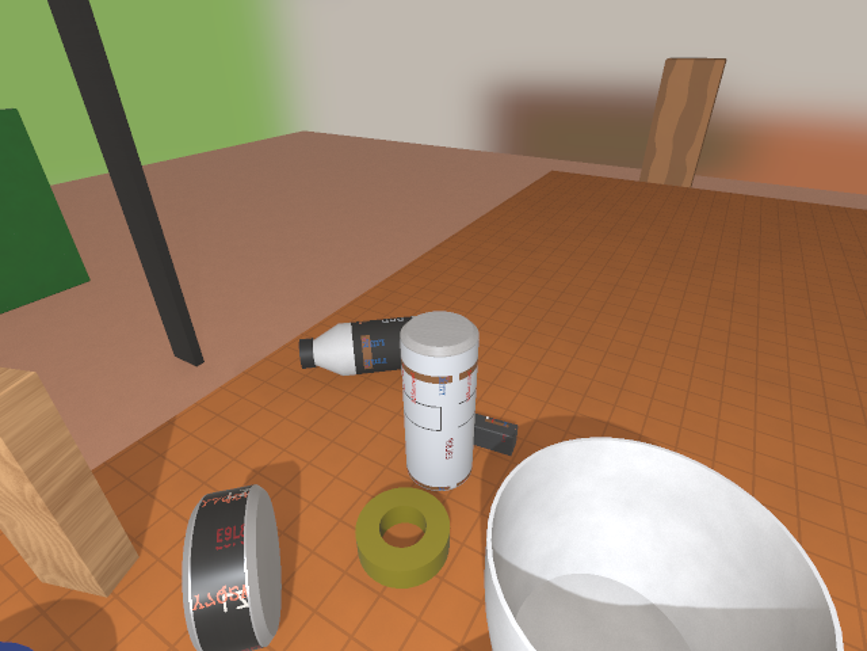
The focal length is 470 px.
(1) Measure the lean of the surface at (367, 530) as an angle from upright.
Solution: 90 degrees
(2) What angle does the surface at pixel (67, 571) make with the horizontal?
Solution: 90 degrees
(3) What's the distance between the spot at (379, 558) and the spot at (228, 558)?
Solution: 0.099 m
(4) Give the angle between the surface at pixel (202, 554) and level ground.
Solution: 23 degrees
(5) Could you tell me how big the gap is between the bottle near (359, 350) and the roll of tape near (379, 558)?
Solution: 0.150 m
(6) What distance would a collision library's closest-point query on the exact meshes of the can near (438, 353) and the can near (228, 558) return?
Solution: 0.102 m
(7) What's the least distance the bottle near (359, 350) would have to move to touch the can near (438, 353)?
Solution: 0.093 m
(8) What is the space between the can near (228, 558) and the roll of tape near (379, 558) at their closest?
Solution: 0.049 m
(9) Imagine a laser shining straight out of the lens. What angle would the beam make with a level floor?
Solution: 32 degrees
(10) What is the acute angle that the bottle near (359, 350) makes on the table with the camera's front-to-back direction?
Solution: 80 degrees
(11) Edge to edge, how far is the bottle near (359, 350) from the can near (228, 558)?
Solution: 0.171 m
